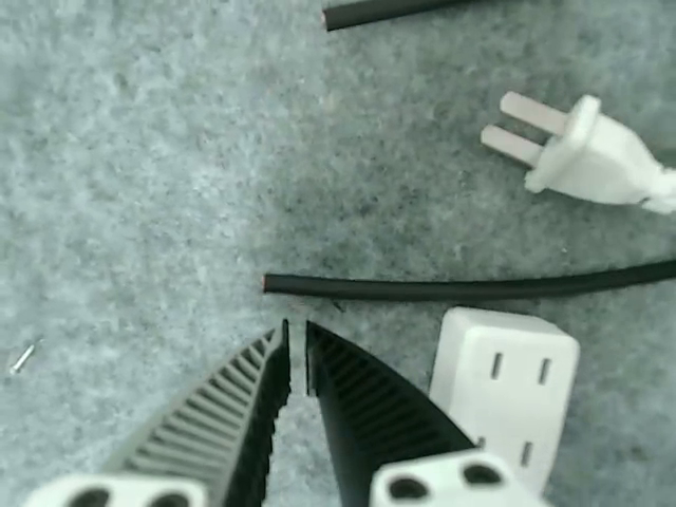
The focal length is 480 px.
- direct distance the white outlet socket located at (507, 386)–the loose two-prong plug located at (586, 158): 5.5 centimeters
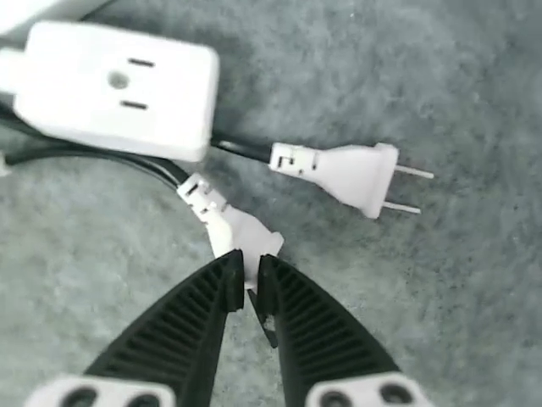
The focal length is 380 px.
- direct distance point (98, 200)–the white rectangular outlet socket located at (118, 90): 4.6 centimeters
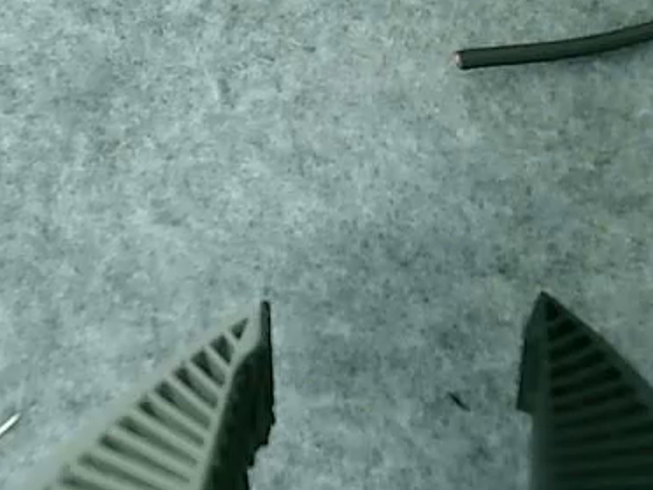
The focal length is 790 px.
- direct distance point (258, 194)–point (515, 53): 6.0 centimeters
